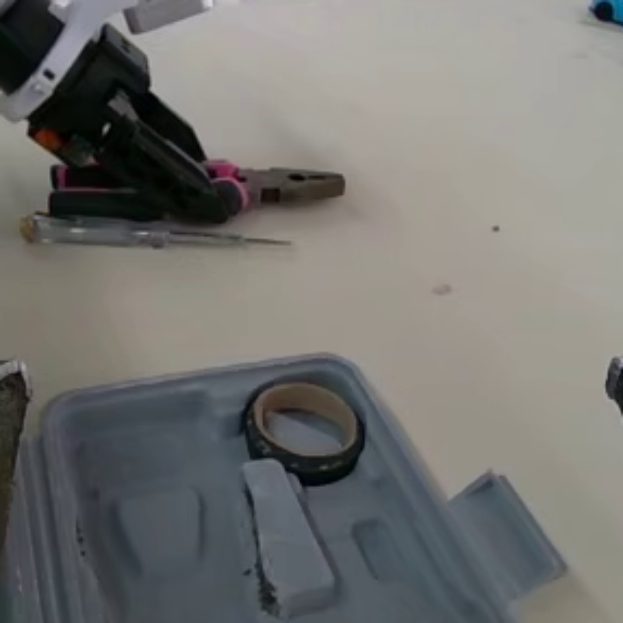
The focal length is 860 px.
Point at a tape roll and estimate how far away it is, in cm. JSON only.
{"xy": [322, 467], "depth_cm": 28.9}
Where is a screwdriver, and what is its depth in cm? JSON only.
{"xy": [44, 229], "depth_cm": 41.3}
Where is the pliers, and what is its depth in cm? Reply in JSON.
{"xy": [87, 189], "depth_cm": 41.8}
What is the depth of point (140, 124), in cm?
39.9
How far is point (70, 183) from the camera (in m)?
0.426
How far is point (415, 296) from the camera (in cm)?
41.2
